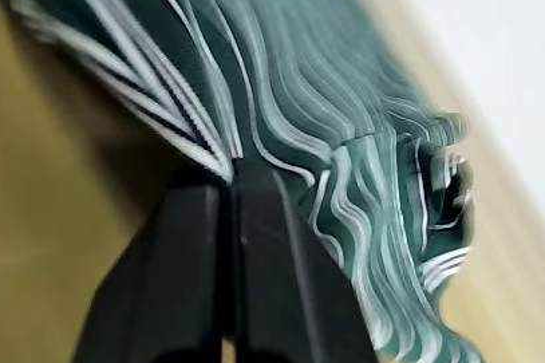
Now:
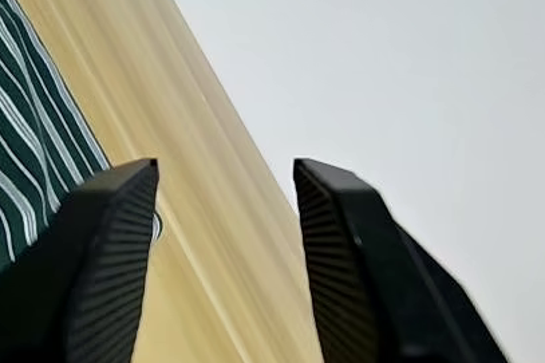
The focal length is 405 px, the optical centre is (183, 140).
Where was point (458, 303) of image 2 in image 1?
on the gripper
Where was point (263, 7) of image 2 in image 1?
out of view
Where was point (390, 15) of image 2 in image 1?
out of view
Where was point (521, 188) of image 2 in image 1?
out of view
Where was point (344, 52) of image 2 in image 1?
out of view
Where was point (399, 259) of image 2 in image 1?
on the gripper
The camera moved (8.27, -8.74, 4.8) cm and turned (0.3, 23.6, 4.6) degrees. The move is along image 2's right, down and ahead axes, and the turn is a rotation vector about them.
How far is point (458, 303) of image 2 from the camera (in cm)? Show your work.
In image 1: it moves with the camera, so can't triangulate
Depth: about 5.9 cm
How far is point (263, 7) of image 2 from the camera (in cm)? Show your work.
In image 1: out of view, so can't triangulate
Depth: about 63.8 cm
